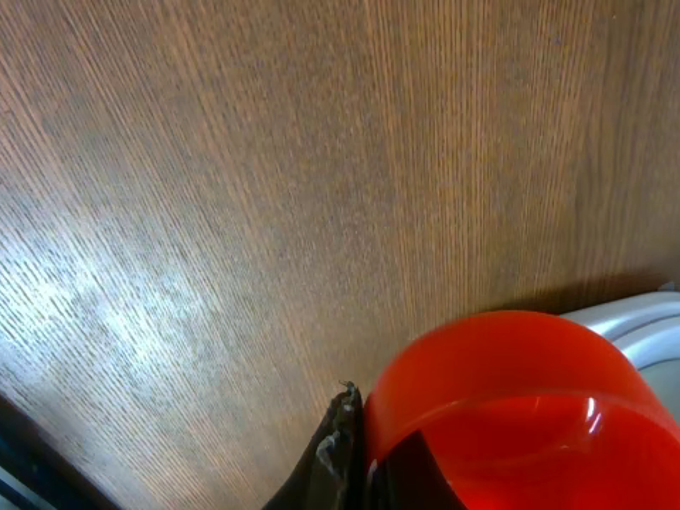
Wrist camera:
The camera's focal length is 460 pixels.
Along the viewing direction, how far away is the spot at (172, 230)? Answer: 206 millimeters
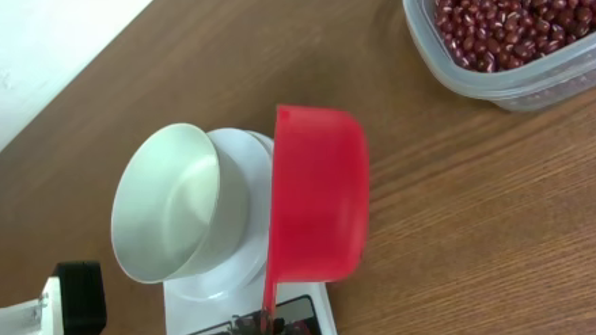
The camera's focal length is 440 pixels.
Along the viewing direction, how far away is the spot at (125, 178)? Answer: 353 millimeters
